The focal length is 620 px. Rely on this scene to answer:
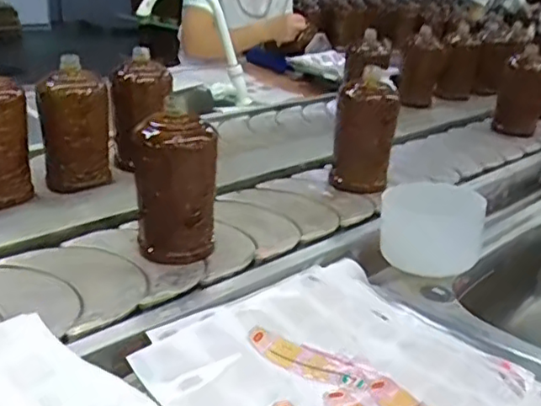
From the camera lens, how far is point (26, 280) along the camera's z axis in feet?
2.131

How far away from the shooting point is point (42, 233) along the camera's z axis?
29.12 inches

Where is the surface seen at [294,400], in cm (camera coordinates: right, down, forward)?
(2.0, 16.9, 52.9)

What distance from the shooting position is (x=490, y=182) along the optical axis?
1057 mm

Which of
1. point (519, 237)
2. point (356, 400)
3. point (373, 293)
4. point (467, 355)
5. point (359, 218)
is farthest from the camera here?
point (519, 237)

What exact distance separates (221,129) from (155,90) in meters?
0.288

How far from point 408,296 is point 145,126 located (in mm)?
352

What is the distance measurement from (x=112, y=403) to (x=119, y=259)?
29.5cm

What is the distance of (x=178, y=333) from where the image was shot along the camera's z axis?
1.874ft

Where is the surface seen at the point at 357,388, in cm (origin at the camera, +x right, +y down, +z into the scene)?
(7.6, 16.4, 54.4)

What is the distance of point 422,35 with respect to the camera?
1.607 meters

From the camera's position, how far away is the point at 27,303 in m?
0.609

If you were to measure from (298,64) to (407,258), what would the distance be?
1.096 m

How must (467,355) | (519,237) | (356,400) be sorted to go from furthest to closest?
(519,237) > (467,355) > (356,400)

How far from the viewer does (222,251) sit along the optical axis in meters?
0.739

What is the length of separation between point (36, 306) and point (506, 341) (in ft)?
1.513

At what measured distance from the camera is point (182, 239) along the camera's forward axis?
706 mm

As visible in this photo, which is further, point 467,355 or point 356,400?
point 467,355

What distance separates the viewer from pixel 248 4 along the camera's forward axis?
6.663 feet

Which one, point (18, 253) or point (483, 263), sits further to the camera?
point (483, 263)

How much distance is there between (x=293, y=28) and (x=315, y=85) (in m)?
0.197

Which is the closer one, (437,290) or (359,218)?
(437,290)

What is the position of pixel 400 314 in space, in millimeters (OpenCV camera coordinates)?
(139, 120, 662)
